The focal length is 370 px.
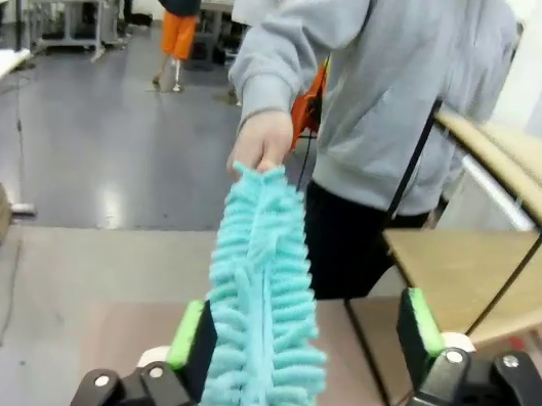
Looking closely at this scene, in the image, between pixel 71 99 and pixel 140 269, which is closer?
pixel 140 269

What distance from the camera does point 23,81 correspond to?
301.7cm

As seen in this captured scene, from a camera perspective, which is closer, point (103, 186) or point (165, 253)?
point (165, 253)

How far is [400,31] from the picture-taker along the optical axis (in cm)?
56.4

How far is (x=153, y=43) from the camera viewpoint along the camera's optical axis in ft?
14.707

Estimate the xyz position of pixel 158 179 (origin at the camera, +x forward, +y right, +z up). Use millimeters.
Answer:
(2180, -686, 144)

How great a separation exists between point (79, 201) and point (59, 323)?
0.805 m

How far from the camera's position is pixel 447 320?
38.4 centimetres

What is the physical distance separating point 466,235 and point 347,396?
0.305 meters

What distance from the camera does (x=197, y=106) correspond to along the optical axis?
3.080 meters

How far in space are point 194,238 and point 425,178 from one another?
4.425ft

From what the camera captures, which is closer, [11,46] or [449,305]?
[449,305]

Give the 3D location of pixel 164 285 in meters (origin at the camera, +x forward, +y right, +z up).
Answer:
(1.575, -0.476, -0.367)

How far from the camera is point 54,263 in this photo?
152.4 centimetres

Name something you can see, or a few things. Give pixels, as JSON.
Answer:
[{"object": "duster", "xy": [266, 282]}]

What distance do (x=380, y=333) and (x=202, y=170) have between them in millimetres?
1945

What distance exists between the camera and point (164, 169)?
2.277 m

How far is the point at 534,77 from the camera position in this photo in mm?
1516
